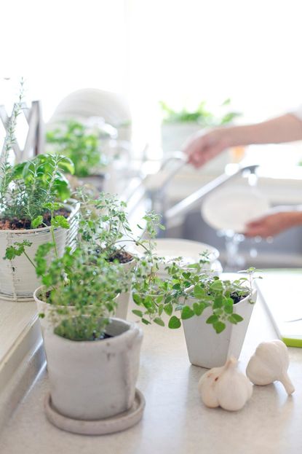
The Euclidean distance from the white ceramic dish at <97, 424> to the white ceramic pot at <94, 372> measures 0.07 m.
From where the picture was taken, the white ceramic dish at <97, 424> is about 1.05 m away.
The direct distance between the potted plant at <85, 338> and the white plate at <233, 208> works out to 1.49 m.
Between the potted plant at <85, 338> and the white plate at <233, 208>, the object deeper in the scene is the white plate.
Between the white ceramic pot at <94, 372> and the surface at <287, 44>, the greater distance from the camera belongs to the surface at <287, 44>.
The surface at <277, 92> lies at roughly 3.22 m from the camera.
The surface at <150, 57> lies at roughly 3.22 m from the camera.
